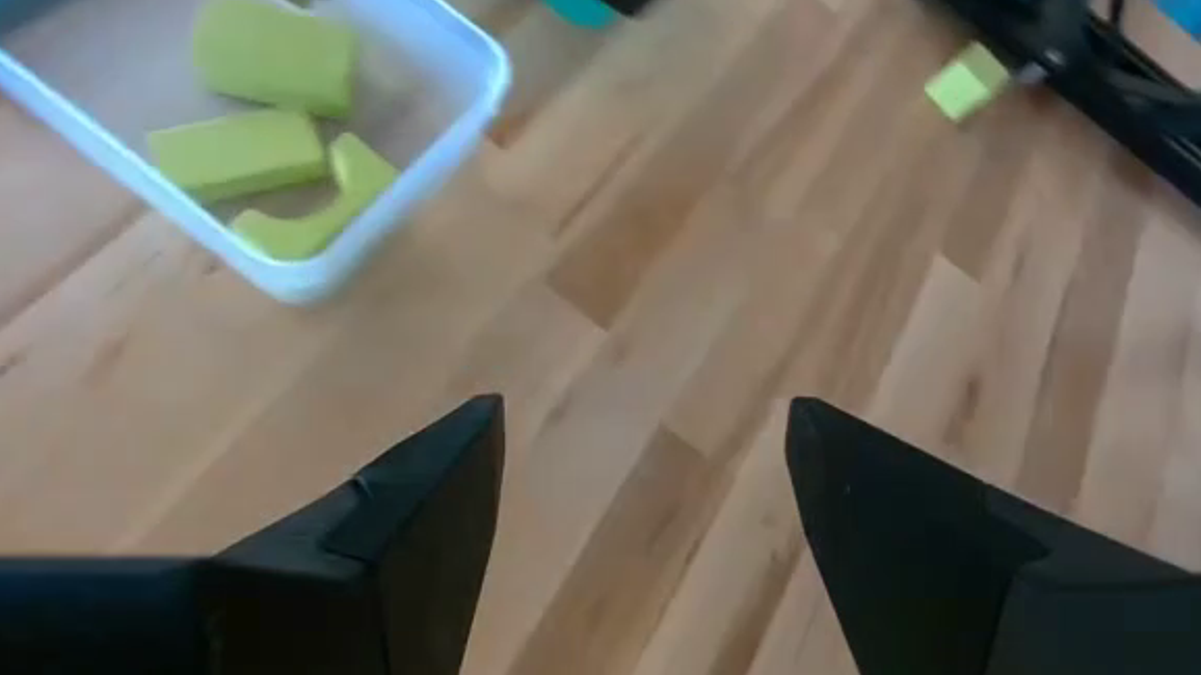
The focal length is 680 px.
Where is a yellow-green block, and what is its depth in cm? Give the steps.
Position in the image: (233, 154)
Opposite edges: (230, 118), (245, 193)
Apparent size = √((245 - 230)² + (193 - 118)²) = 76 px
Actual size ≈ 3.2 cm
Depth = focal length · actual size / apparent size = 680 · 3.2 / 76 = 28.6 cm
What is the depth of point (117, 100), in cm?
27.9
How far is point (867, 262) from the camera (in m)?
0.38
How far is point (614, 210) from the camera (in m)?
0.34
